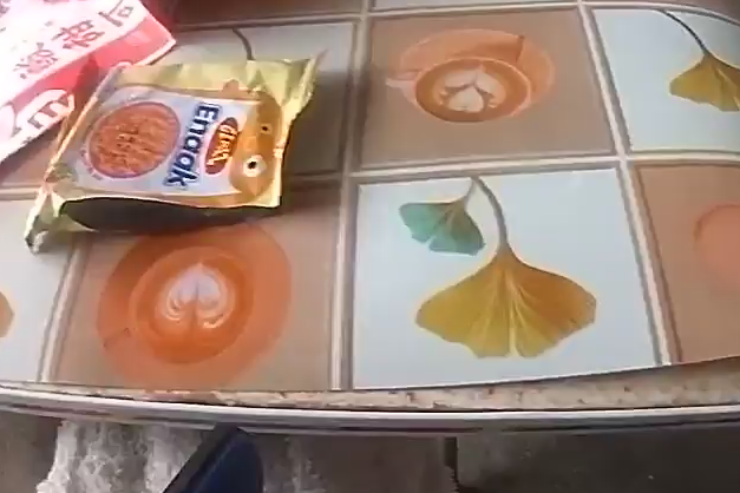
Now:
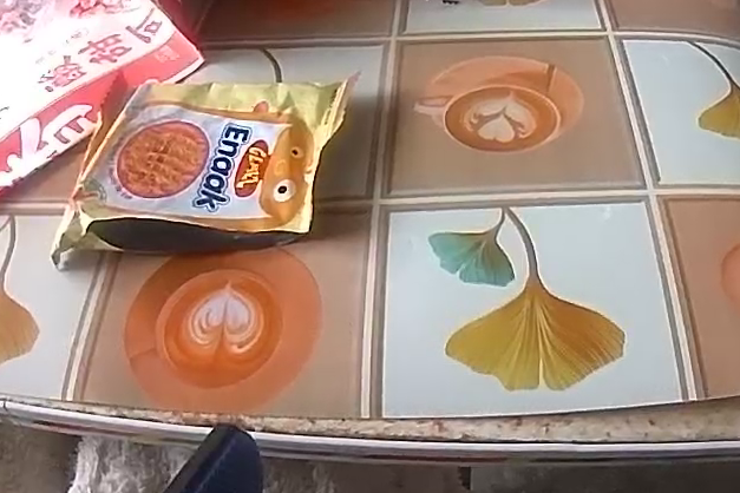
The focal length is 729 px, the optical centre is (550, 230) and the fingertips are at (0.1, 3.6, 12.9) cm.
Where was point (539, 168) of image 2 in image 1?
[510, 137]
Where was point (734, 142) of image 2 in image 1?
[706, 107]
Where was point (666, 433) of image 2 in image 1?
[641, 399]
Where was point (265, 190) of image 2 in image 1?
[235, 166]
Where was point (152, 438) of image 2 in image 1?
[129, 417]
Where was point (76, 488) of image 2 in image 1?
[55, 472]
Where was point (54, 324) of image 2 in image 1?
[29, 308]
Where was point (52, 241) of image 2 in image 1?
[26, 224]
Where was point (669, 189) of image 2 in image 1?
[641, 155]
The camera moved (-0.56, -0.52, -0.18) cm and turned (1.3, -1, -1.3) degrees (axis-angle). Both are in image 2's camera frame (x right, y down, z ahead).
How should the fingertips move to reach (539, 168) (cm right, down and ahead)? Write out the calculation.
Same point in image 1: (510, 137)
Lens distortion: small
Corrected for the turn = (510, 137) rotated by (-1.3, 1, 1.3) degrees = (525, 153)
Parallax in y = 153 - 168 = -15 px
Pixels from centre = 153 - 230 = -77 px
Depth = (focal length * move down - pixels from centre * move ahead) / parallax = (729 * (-0.52) - (-77) * (-0.18)) / (-15) = (-379.08 - 13.86) / (-15) = -392.94 / (-15) = 26.2 cm
Right of the camera = (x - centre x) * depth / focal length = (539 - 550) * 26.2 / 729 = -0.4 cm
Down from the camera = (y - centre y) * depth / focal length = (168 - 230) * 26.2 / 729 = -2.2 cm
From the fingertips = (right, down, depth) - fingertips = (-0.4, -2.2, 26.2) - (0.1, 3.6, 12.9) = (-0.5, -5.8, 13.3) cm
Would closing now pinch that exact spot? no
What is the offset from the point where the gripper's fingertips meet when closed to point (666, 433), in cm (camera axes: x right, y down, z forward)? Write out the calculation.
Same point in image 1: (641, 399)
Lens distortion: too large to triangulate
Depth by eye ≈ 21.1 cm
Right of the camera ≈ 3.5 cm
Down from the camera ≈ 6.1 cm
From the fingertips = (right, down, depth) - fingertips = (3.5, 6.1, 21.1) - (0.1, 3.6, 12.9) = (3.4, 2.5, 8.2) cm
Would closing now pinch that exact spot? no
